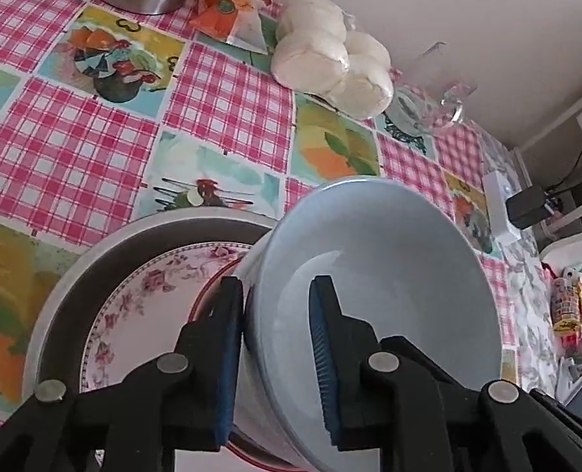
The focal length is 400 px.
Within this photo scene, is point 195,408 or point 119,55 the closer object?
point 195,408

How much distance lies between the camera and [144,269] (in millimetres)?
202

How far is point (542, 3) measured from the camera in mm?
479

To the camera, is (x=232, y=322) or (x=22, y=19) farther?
(x=22, y=19)

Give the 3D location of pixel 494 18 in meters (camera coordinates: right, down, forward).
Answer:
(0.342, -0.344, 0.519)

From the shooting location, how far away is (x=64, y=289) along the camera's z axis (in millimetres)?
173

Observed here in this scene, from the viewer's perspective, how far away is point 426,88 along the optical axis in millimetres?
458

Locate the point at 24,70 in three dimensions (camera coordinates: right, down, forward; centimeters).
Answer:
(-21.9, -13.0, 25.1)

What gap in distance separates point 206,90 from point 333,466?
1.081ft

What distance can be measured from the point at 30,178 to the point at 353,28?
0.391 metres

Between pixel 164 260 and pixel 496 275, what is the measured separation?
0.456 m

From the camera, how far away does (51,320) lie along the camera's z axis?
0.164 metres

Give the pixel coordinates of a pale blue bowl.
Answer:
(377, 279)

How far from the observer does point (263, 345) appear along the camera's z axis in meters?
0.103

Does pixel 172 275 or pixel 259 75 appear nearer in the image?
pixel 172 275

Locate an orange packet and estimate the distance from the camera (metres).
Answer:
(228, 1), 0.354 metres

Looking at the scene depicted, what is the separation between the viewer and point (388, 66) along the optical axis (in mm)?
433

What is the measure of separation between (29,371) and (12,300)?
7.4cm

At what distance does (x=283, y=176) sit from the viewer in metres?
0.359

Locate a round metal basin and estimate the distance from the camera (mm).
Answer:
(67, 299), 172 mm

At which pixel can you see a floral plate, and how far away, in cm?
[144,311], 21.0 cm
